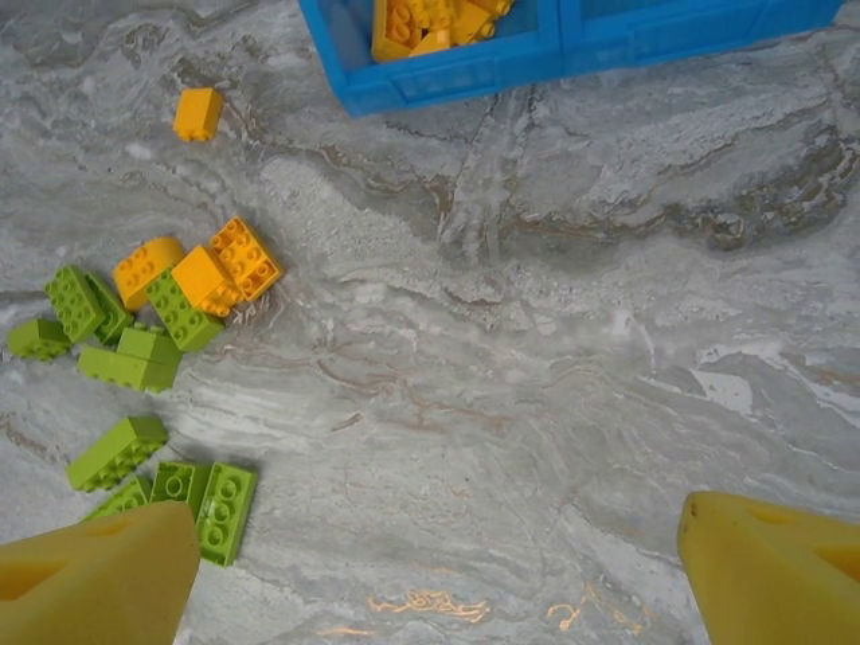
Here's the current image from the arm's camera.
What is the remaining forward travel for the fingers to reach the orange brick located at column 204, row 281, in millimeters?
287 millimeters
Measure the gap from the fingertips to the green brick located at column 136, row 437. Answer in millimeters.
348 millimeters
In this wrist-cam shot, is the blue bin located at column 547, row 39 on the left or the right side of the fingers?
Right
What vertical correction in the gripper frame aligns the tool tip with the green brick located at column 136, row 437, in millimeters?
Down: 158 millimeters
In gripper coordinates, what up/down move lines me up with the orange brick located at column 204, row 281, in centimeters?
Down: 6.3 centimeters
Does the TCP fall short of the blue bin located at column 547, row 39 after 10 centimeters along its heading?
Yep
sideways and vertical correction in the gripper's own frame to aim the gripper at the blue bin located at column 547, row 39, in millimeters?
Right: 70 millimeters, then up: 93 millimeters
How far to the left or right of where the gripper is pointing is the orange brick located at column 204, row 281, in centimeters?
Left: 16.5 centimeters
